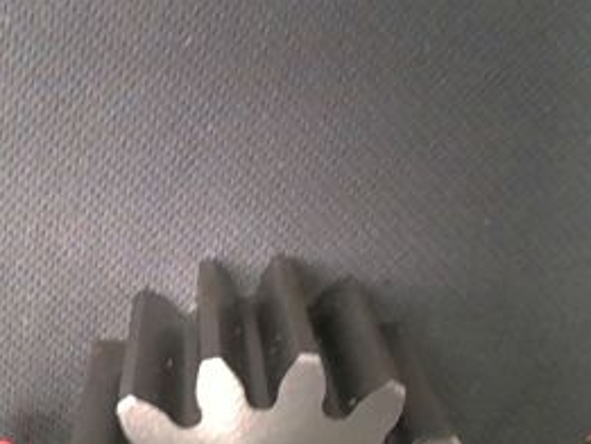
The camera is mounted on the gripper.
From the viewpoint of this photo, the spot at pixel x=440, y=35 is 4 inches away.
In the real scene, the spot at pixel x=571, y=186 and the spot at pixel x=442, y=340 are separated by 1 inch, point to point.
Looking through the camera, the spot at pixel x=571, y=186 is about 4 inches away.
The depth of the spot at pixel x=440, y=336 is 4 inches.
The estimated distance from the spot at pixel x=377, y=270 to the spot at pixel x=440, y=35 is 1 inch.
